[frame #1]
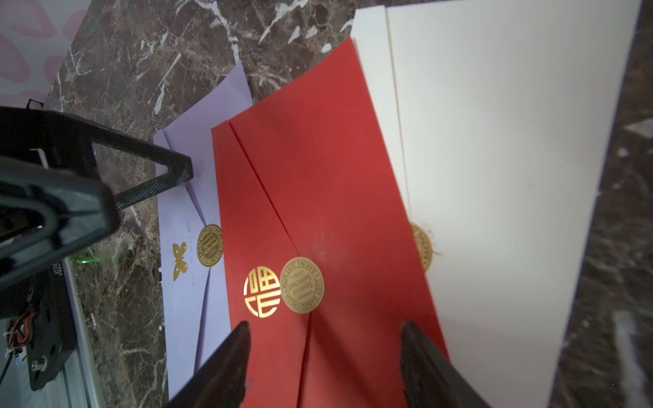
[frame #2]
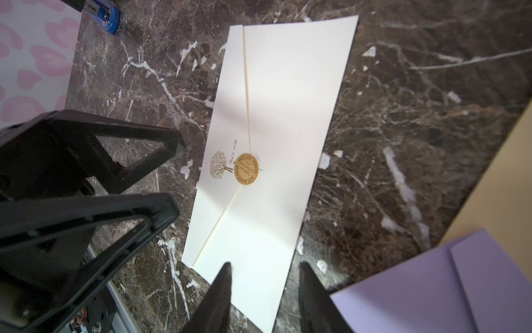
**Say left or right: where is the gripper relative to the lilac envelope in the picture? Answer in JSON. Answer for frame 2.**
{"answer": "left"}

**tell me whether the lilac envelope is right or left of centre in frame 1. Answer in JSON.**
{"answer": "left"}

